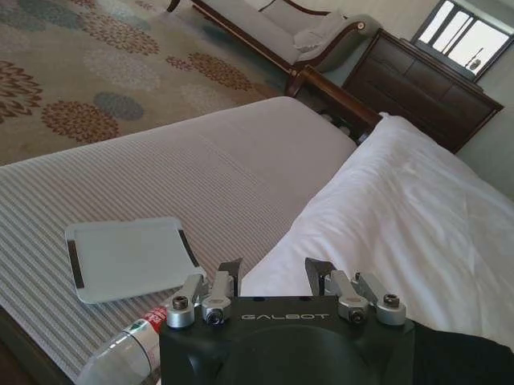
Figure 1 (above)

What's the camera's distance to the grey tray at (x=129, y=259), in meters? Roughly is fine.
0.5m or so.
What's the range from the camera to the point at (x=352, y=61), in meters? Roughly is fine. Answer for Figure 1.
I'd say 3.0m.
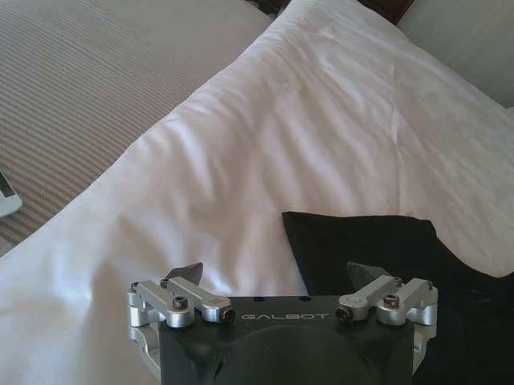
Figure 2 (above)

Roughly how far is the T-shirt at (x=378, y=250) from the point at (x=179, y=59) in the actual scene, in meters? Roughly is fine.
roughly 0.6m
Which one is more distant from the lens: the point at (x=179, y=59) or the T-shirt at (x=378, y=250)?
Farther: the point at (x=179, y=59)
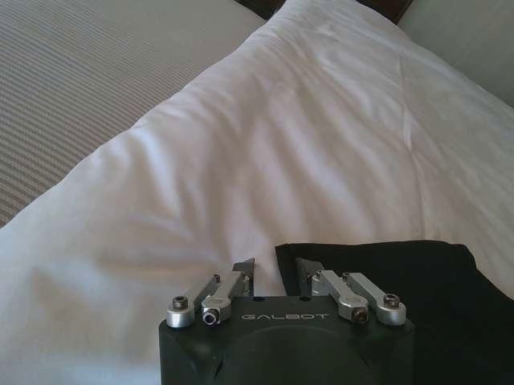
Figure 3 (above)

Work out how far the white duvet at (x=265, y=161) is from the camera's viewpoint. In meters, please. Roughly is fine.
It's roughly 0.3m from the lens.
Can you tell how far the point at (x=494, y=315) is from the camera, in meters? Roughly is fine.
The point at (x=494, y=315) sits about 0.3m away.
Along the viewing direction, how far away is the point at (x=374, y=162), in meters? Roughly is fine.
The camera is 0.4m from the point at (x=374, y=162).
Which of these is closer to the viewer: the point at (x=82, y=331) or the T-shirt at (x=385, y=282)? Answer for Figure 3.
The point at (x=82, y=331).
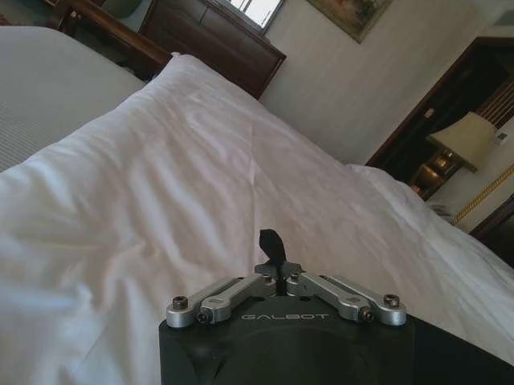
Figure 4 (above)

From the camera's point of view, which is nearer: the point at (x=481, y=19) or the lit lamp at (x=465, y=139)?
the lit lamp at (x=465, y=139)
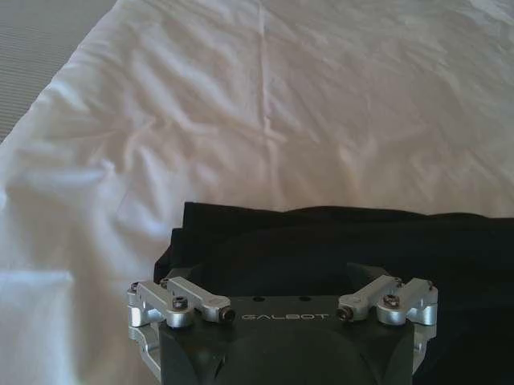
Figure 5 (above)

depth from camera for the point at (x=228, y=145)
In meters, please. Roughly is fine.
Looks like 0.4m.
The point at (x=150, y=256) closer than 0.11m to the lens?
no
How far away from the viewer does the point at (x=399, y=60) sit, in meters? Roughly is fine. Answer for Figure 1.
2.6m.
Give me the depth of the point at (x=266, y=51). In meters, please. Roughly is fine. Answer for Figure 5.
The camera is 0.5m from the point at (x=266, y=51).
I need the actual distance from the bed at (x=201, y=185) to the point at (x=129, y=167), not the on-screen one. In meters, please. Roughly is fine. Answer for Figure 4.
I'd say 0.1m.
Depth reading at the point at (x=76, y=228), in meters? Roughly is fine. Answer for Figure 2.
Maybe 0.2m.
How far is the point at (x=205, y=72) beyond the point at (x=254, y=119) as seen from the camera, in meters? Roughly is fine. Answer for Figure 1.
Roughly 1.3m.
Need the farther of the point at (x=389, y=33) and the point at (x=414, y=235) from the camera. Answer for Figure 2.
The point at (x=389, y=33) is the farther one.
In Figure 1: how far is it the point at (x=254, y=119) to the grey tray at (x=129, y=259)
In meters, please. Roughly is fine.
About 0.8m, straight-line.
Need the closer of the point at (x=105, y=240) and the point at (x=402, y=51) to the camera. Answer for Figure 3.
Pretty sure it's the point at (x=105, y=240).
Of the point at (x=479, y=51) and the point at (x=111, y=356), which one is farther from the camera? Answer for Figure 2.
That's the point at (x=479, y=51).
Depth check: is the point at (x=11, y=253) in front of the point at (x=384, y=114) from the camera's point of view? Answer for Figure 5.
yes
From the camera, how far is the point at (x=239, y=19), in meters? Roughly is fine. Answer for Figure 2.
The camera is 1.1m from the point at (x=239, y=19).
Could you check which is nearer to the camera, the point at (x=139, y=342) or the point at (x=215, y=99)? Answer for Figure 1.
The point at (x=139, y=342) is closest.
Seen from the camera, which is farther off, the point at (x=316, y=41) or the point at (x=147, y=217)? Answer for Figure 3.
The point at (x=316, y=41).
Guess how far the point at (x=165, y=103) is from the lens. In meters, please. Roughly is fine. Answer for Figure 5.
0.4m, roughly.
